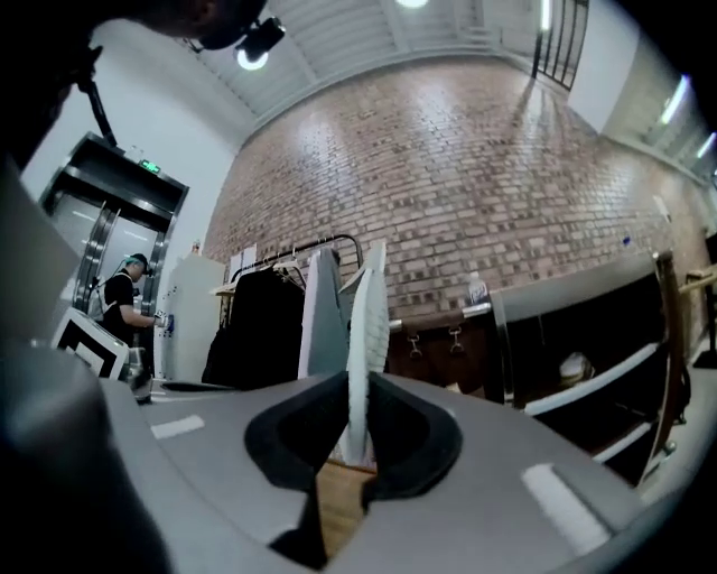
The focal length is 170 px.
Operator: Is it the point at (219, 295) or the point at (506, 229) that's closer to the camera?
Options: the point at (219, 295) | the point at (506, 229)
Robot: the point at (506, 229)
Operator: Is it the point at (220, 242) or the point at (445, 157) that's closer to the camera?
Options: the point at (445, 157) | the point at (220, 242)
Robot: the point at (445, 157)
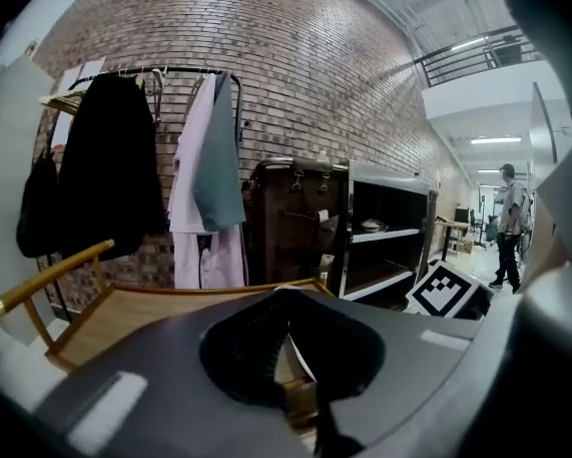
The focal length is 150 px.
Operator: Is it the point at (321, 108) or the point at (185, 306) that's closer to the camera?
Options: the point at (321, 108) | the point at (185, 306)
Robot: the point at (185, 306)
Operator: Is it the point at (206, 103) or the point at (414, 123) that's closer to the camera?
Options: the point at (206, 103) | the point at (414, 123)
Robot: the point at (206, 103)
